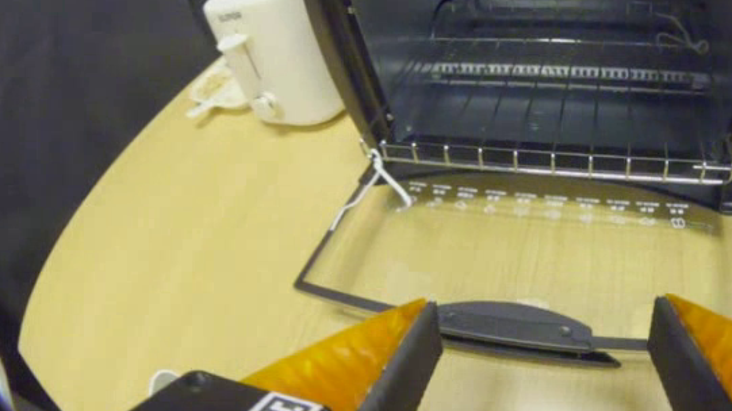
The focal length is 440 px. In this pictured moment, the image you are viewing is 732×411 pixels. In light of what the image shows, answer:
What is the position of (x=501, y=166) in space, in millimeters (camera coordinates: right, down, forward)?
(85, -28, 263)

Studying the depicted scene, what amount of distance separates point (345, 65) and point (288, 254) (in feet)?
0.555

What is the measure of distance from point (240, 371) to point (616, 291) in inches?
10.30

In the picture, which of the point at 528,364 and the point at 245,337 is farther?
the point at 245,337

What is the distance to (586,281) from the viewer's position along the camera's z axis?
0.233 m

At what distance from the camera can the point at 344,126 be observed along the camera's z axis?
0.428 m

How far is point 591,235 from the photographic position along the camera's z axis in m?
0.250

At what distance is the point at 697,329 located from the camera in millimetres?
97

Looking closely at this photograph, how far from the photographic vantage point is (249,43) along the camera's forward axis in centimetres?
35.5

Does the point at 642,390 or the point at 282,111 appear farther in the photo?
the point at 282,111

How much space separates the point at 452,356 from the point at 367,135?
0.184 meters

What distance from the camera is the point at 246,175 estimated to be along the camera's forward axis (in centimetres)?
43.7

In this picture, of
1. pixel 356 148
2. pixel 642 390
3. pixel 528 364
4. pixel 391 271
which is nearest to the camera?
pixel 642 390

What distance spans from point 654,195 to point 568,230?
6.7 cm

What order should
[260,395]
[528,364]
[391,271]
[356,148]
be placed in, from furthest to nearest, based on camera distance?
1. [356,148]
2. [391,271]
3. [528,364]
4. [260,395]

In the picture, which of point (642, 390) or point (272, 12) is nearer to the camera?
point (642, 390)

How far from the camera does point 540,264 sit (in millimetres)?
254

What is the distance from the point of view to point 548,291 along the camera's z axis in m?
0.241

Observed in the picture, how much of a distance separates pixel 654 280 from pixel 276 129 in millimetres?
395

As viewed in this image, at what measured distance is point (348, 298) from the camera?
0.834 feet

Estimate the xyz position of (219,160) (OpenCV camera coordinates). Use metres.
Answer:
(-0.171, -0.049, 0.474)

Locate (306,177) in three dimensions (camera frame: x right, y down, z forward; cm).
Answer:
(-5.6, -2.7, 39.8)

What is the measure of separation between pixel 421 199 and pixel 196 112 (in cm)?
39.3
